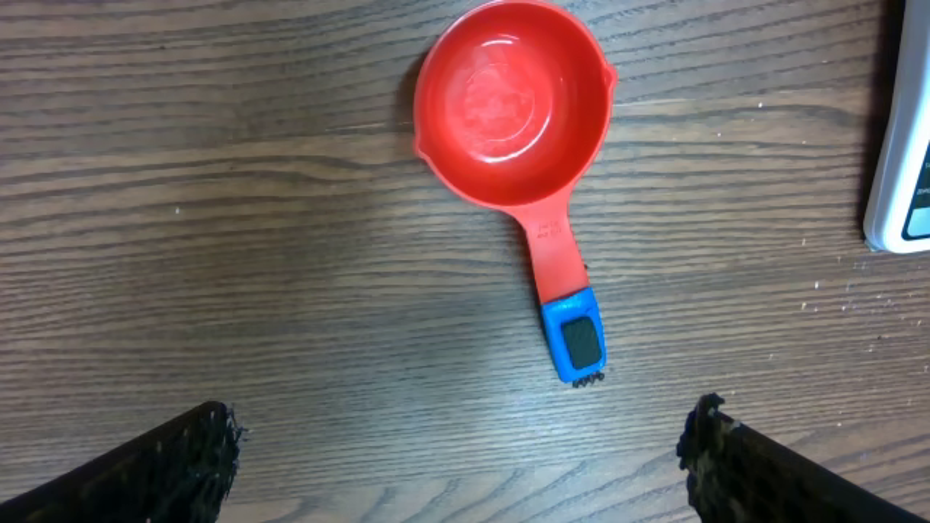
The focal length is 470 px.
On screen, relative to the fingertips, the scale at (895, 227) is higher.
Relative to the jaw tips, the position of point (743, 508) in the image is lower.
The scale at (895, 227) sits 204 millimetres from the gripper's fingertips.
